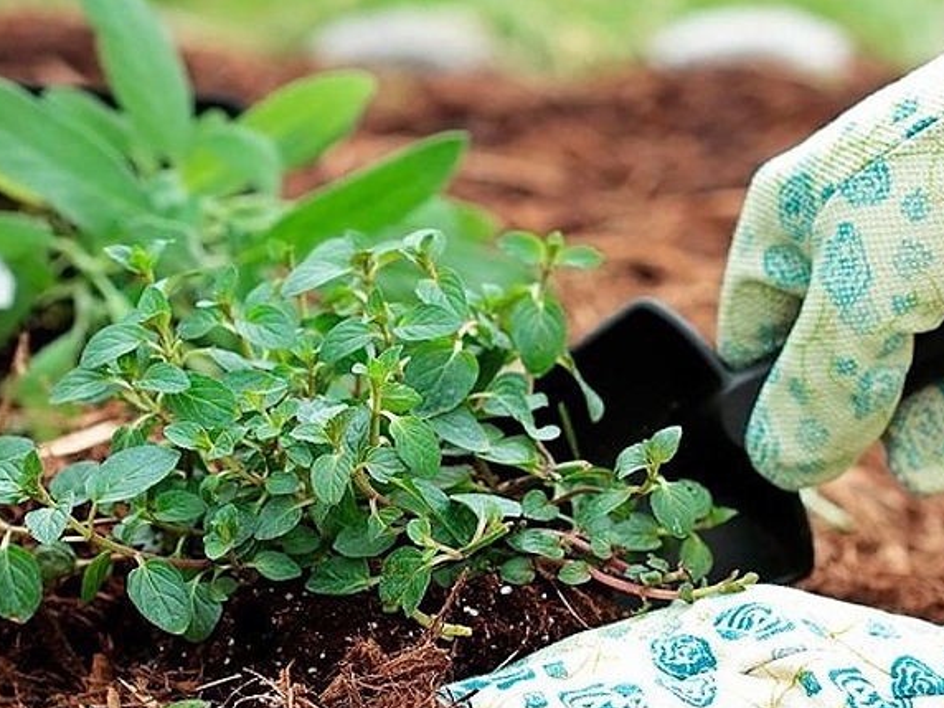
### The gray rock @ column 753, row 40 vs the black garden trowel, which is nearer the lens?
the black garden trowel

### depth of the green foliage @ column 330, row 449
Answer in centimeters. Roughly is fine.
around 78 cm

### How far back from the lens is the floral patterned glove @ column 898, row 281 (centimeters)? Roughly is fine.
around 82 cm

